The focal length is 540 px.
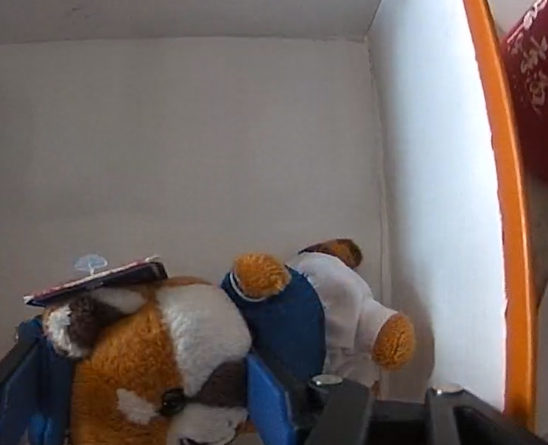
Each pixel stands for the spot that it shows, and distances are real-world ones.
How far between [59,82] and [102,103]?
2.6cm

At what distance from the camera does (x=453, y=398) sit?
0.290 feet

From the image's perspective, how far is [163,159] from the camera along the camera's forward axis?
244 mm

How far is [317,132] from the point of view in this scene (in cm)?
25.5

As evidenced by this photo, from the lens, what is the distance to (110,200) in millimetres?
237

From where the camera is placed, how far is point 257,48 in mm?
261

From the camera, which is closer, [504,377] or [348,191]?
[504,377]

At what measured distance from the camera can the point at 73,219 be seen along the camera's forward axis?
0.233 metres

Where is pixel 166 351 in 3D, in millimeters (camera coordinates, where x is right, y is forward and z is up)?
(-23, 116, -28)

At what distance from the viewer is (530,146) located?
244mm

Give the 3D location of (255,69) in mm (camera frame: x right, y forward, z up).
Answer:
(-7, 258, 73)

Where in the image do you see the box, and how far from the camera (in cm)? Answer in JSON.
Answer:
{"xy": [478, 35], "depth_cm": 15.2}

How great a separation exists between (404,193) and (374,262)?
34 mm

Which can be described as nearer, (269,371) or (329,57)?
(269,371)

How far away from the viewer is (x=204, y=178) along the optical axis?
0.800 feet

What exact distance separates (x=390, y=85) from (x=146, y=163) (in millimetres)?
118

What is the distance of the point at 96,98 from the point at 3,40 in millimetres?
63

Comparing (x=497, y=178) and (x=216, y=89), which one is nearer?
(x=497, y=178)

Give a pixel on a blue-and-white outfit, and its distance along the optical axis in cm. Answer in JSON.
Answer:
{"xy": [299, 324], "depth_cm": 14.4}
